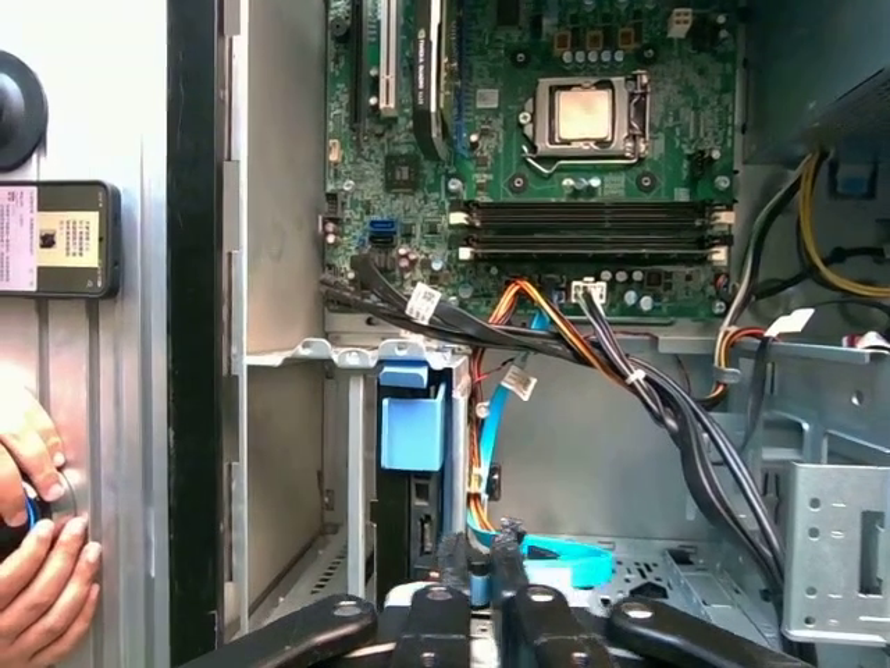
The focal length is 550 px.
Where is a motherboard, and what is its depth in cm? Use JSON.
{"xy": [545, 142], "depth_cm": 32.5}
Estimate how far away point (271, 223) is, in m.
0.27
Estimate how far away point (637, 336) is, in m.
0.33
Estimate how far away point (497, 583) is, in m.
0.13
